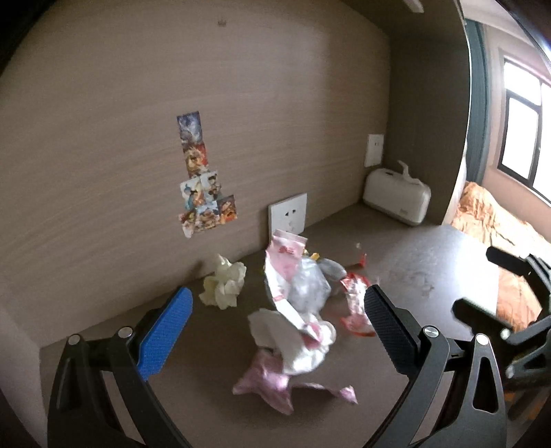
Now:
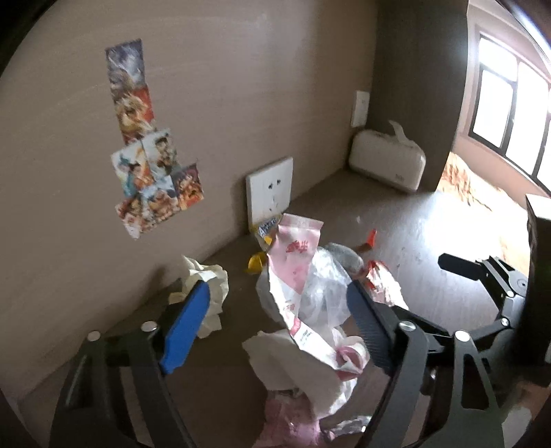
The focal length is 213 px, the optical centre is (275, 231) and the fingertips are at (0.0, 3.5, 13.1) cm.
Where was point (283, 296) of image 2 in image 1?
[277, 281]
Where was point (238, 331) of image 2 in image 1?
[246, 309]
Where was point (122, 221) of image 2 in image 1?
[181, 225]
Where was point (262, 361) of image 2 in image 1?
[259, 327]
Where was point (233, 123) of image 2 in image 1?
[260, 168]
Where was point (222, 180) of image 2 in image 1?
[251, 207]
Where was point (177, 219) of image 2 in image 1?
[218, 229]
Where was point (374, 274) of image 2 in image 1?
[351, 282]
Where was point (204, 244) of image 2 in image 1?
[235, 249]
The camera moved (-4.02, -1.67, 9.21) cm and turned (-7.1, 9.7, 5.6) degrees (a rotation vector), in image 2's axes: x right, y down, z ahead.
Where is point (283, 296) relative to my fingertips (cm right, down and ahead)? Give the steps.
Same point in image 1: (277, 281)
Lens distortion: small
With the camera's turn undone = (277, 281) rotated by (7.1, -9.7, -5.6) degrees = (245, 256)
Disparity in y = 256 - 296 = -40 px
Pixels from centre = 256 - 231 = 25 px
Depth = (focal length * move down - pixels from centre * move ahead) / disparity = (213 * (-1.67) - 25 * 9.21) / (-40) = (-355.71 - 230.25) / (-40) = -585.96 / (-40) = 14.6 cm
Right of the camera = (x - centre x) * depth / focal length = (283 - 275) * 14.6 / 213 = 0.5 cm
Down from the camera = (y - centre y) * depth / focal length = (296 - 231) * 14.6 / 213 = 4.5 cm
From the fingertips = (right, down, depth) - fingertips = (0.5, 4.5, 14.6) - (0.0, 3.5, 13.1) = (0.5, 1.0, 1.5) cm
Is that point where the fingertips would close? maybe
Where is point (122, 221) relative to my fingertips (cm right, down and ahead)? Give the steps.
Same point in image 1: (181, 225)
Lens distortion: too large to triangulate
Estimated depth ~ 14.6 cm
Right of the camera ~ -12.9 cm
Down from the camera ~ -0.8 cm
From the fingertips = (right, down, depth) - fingertips = (-12.9, -0.8, 14.6) - (0.0, 3.5, 13.1) = (-12.9, -4.3, 1.5) cm
Is that point where the fingertips would close? no
